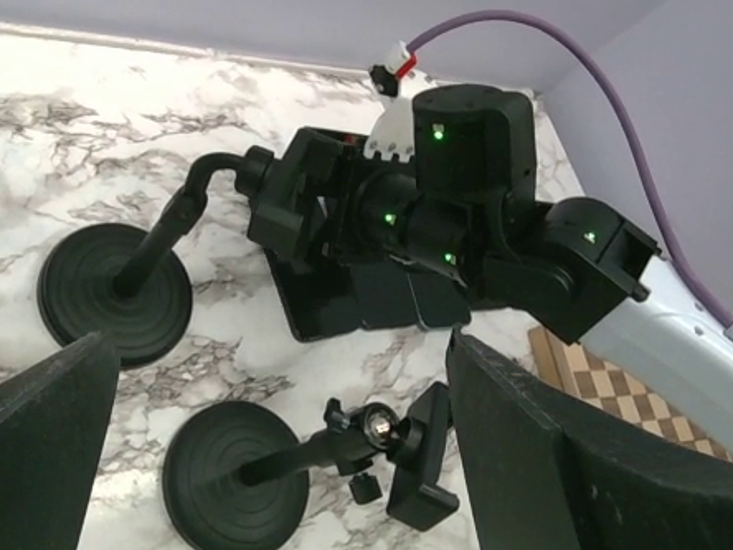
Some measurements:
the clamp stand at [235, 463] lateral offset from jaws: left: 0.045 m
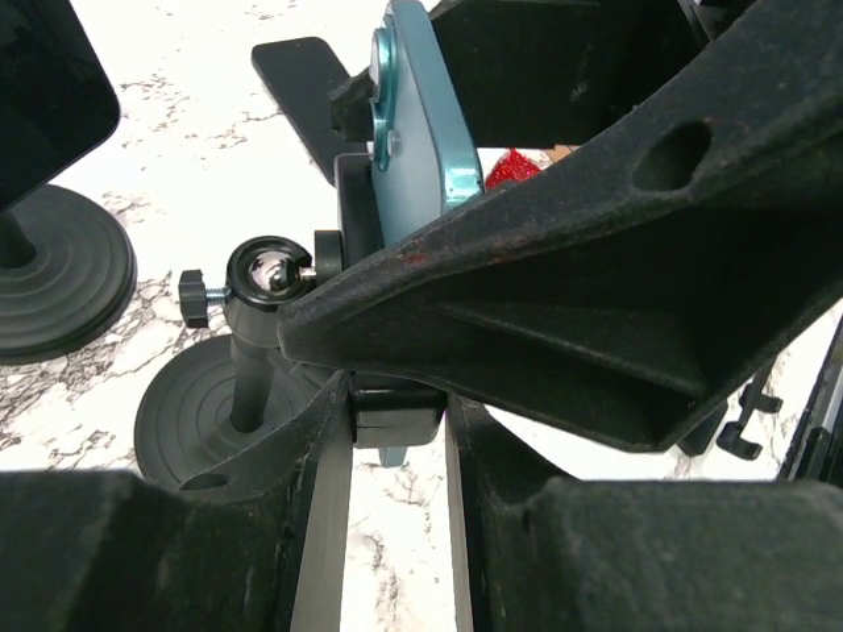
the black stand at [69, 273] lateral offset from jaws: left: 0.193 m
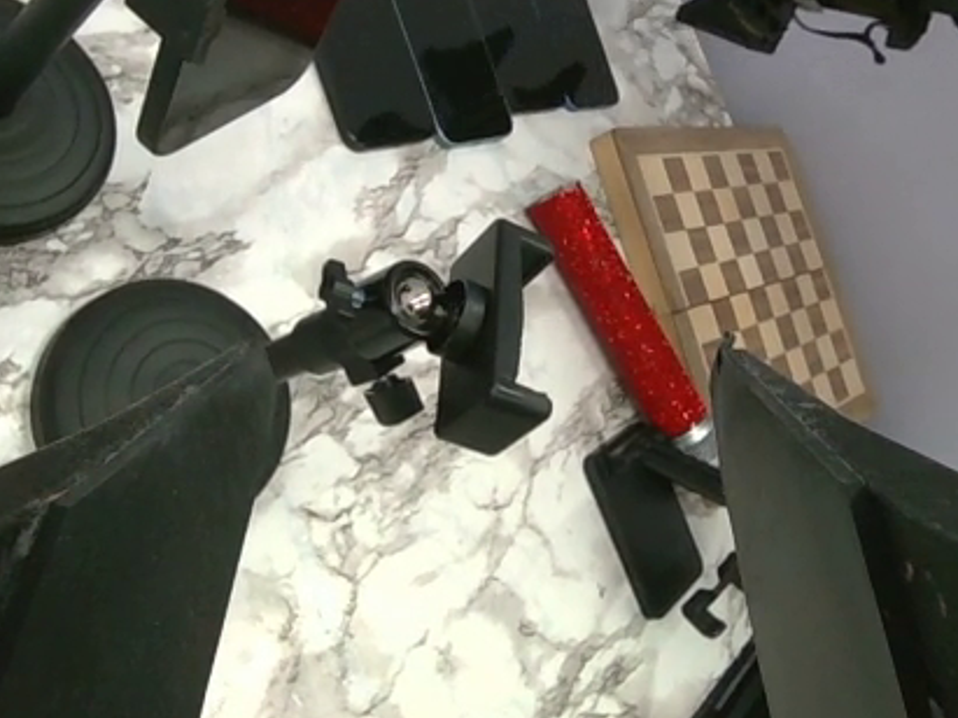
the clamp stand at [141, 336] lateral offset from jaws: left: 0.158 m
